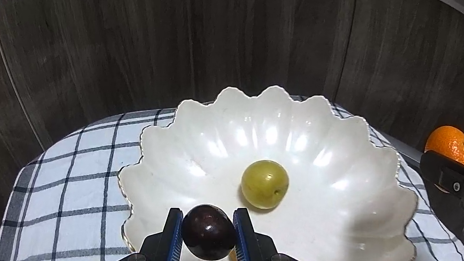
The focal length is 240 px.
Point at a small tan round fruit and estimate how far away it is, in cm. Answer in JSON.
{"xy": [265, 178], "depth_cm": 22.0}
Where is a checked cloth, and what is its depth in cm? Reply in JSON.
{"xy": [66, 213], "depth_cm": 24.4}
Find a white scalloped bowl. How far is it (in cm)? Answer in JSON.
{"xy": [343, 213], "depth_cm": 22.9}
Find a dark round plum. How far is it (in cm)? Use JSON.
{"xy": [209, 234], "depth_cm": 10.2}
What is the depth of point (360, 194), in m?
0.23
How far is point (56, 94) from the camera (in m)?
0.36
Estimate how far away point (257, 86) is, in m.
0.55
